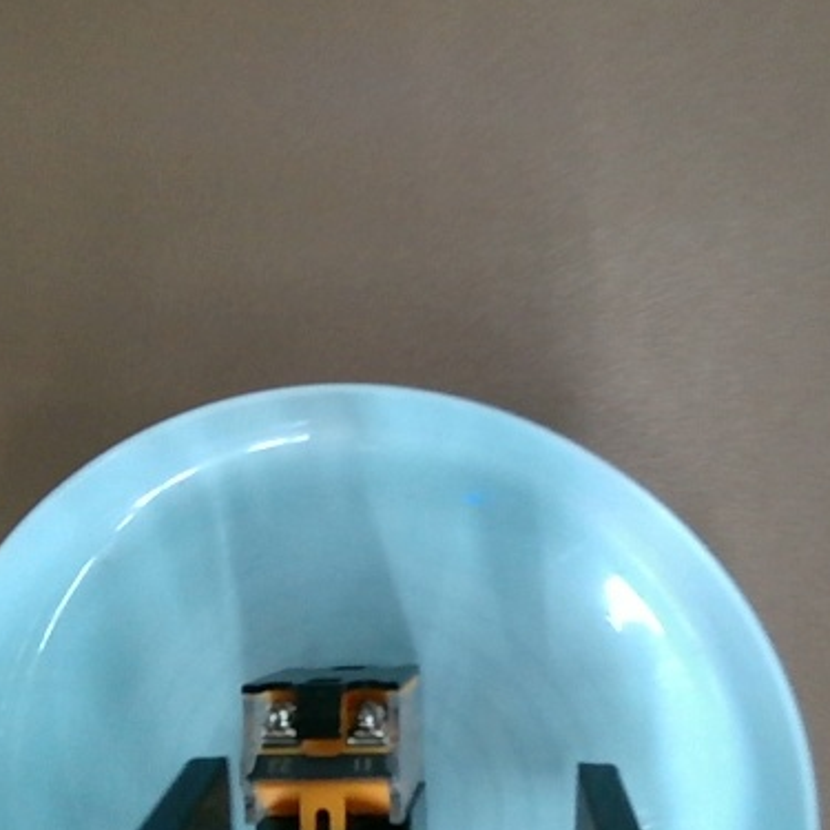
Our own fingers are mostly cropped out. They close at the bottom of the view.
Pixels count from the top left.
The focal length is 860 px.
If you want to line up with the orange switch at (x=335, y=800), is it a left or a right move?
Pretty sure it's left.
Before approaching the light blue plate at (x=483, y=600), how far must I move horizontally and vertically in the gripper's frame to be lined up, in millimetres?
You'd move 15 mm to the right and 35 mm up.
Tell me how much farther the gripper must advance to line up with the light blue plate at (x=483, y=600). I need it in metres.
That'd be 0.018 m.
